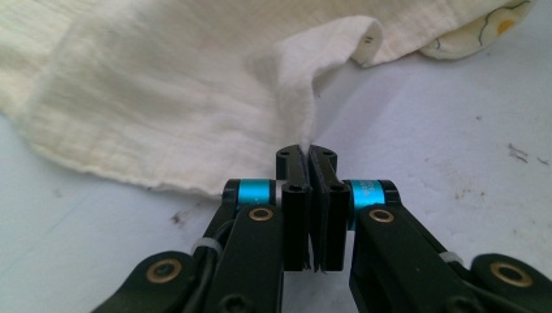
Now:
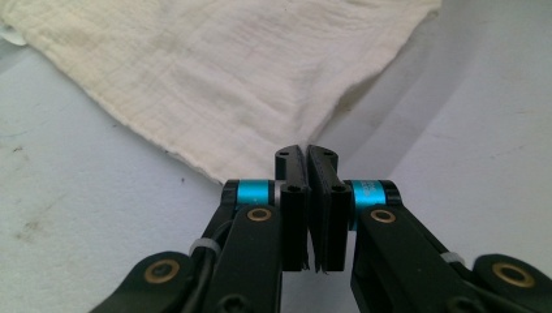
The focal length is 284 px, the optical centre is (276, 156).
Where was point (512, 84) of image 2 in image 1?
out of view
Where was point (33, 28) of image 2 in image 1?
out of view
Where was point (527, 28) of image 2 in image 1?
out of view
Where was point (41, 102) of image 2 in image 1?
out of view
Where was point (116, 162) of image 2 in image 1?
out of view
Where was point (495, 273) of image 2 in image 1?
on the gripper
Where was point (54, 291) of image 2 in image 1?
out of view
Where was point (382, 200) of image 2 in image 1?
on the gripper
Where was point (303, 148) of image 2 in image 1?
moved
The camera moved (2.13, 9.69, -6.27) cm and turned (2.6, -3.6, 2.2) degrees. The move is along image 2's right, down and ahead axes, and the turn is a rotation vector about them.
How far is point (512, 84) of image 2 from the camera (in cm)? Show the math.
Match in image 1: out of view, so can't triangulate
Estimated depth: about 14.0 cm
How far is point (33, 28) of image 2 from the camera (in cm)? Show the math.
Match in image 1: out of view, so can't triangulate
Estimated depth: about 22.1 cm
